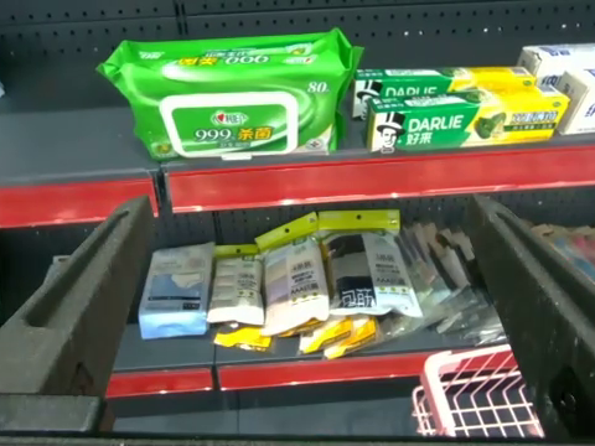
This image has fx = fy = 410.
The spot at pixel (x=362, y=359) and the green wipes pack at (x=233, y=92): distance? 52.2 cm
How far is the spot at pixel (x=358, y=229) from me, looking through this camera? 79.8 cm
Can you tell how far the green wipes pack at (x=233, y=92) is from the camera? 33.0 cm
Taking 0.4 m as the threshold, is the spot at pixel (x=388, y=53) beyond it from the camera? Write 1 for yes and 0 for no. 1
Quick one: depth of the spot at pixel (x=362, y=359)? 69.5 cm
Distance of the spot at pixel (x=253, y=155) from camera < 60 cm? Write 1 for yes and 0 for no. 1
